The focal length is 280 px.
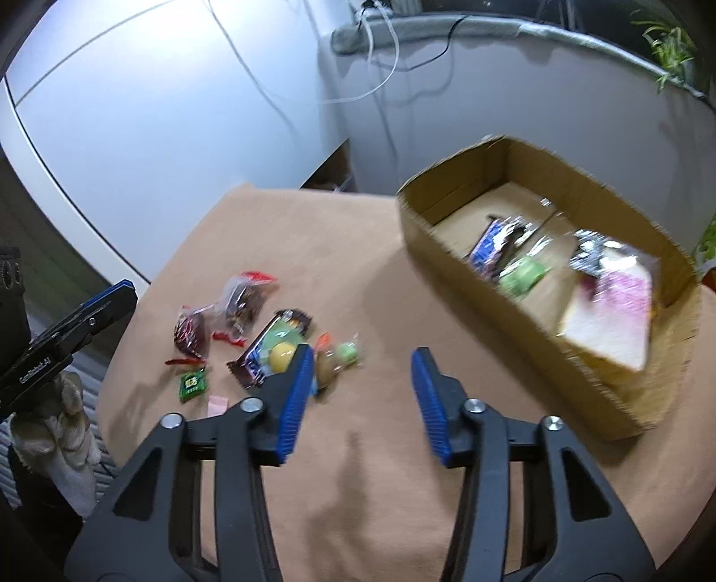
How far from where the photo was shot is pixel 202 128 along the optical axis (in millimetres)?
350

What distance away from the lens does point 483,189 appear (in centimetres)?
27.4

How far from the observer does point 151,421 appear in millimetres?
206

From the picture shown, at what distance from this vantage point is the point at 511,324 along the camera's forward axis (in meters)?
0.158

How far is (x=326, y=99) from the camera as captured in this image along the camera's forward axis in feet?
1.932

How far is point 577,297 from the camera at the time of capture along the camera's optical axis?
15.0 centimetres

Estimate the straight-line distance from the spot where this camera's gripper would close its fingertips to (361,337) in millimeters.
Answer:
90

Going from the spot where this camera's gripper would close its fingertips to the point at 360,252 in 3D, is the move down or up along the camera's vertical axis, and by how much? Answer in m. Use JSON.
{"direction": "up", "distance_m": 0.067}

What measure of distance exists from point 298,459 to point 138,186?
1.339ft

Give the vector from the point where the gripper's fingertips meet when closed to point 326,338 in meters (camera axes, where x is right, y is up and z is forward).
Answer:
(-0.027, -0.006, 0.077)

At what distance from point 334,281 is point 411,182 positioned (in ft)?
0.374

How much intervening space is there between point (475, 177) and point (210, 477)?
1.264 ft

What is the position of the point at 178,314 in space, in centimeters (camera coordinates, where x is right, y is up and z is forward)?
(-22.4, -3.9, 28.6)

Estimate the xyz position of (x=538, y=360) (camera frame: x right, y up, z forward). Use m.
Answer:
(0.119, -0.052, 0.151)

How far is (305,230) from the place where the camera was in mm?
309

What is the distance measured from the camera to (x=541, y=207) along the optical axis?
24.2 cm

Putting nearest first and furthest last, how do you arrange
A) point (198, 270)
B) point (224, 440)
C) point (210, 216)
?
1. point (224, 440)
2. point (198, 270)
3. point (210, 216)

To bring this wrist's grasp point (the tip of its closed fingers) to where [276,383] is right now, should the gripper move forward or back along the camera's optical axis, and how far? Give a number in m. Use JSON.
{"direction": "back", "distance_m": 0.042}

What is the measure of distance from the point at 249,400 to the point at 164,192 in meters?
0.413

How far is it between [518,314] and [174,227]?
0.466 m

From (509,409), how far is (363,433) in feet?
0.346

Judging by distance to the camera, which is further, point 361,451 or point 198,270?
point 198,270

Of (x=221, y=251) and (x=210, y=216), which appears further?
(x=210, y=216)

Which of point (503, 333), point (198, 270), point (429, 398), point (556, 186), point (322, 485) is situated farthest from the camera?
point (198, 270)

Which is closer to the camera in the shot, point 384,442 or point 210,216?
point 384,442

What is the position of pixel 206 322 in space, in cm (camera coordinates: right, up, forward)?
(-16.0, -4.1, 25.4)

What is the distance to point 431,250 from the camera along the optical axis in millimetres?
205
